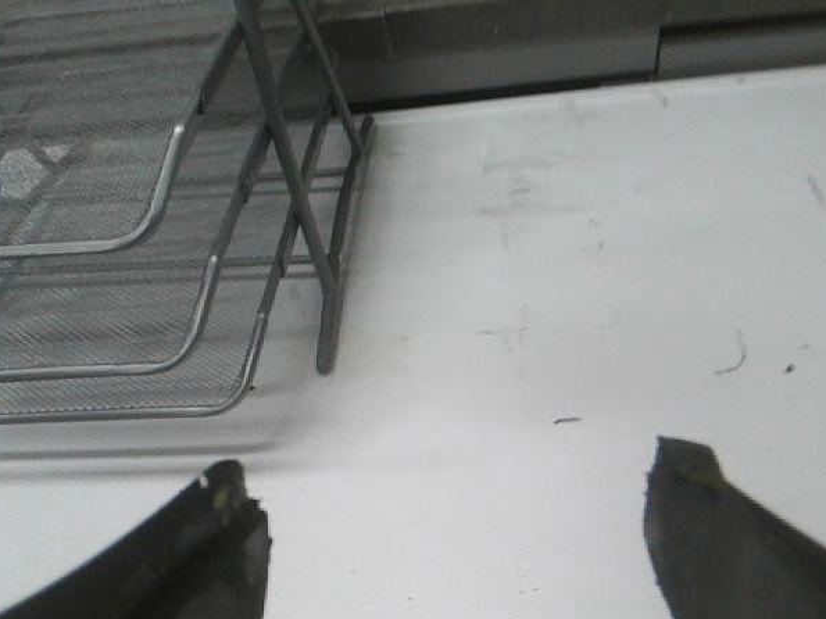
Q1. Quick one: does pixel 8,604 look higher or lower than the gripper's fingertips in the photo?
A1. lower

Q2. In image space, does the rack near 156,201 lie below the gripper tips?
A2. no

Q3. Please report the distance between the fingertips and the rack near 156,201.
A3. 23.8 cm

